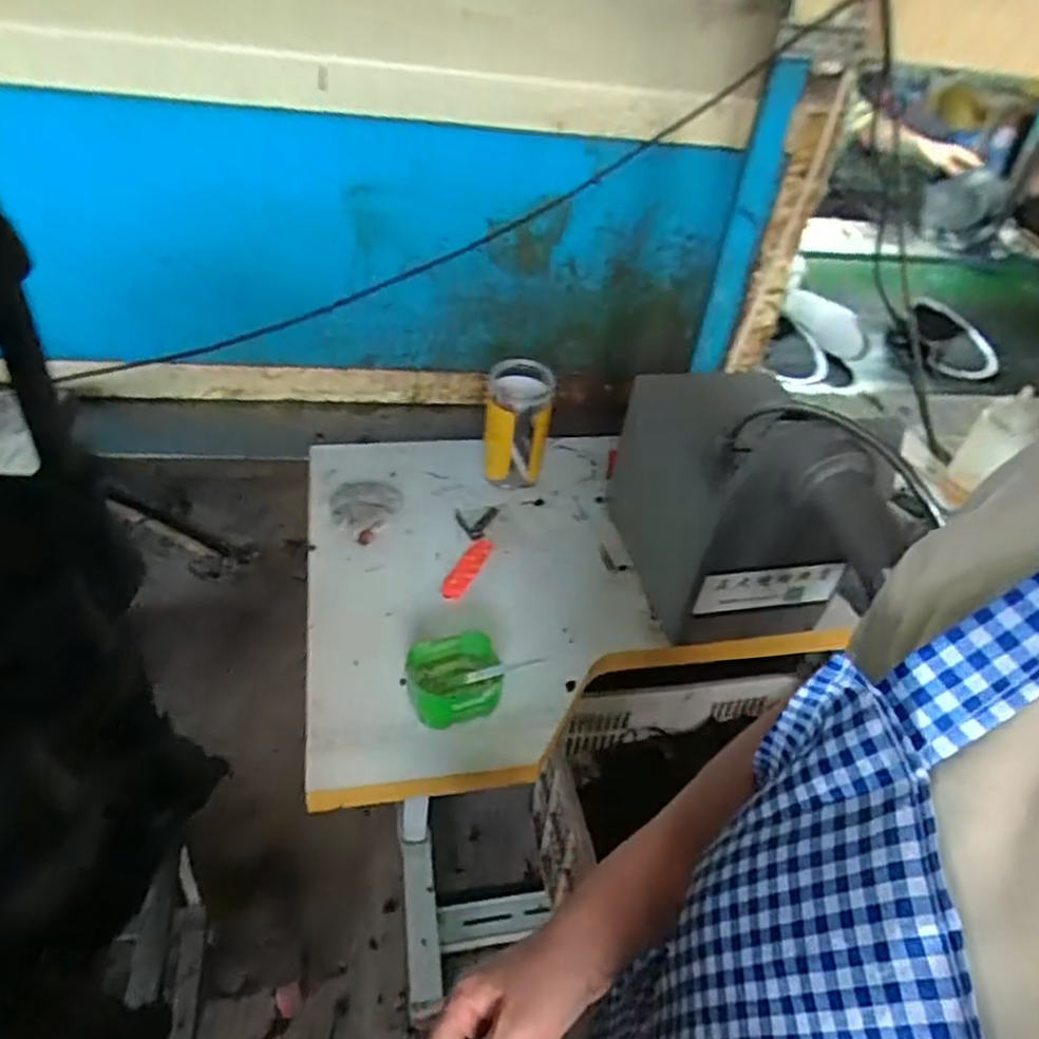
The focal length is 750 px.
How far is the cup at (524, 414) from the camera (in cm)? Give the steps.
Endpoints: (525, 358), (511, 485)
True size: about 17.4 cm
Size in pixels = sqrt((525 - 511)^2 + (485 - 358)^2) = 128 px
Distance from the camera = focal length * true size / size in pixels = 750 * 17.4 / 128 = 102.0 cm
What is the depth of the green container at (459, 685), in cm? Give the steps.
Endpoints: (404, 680), (503, 680)
True size: about 10.2 cm
Size in pixels = 503 - 404 = 99 px
Distance from the camera = focal length * true size / size in pixels = 750 * 10.2 / 99 = 77.3 cm
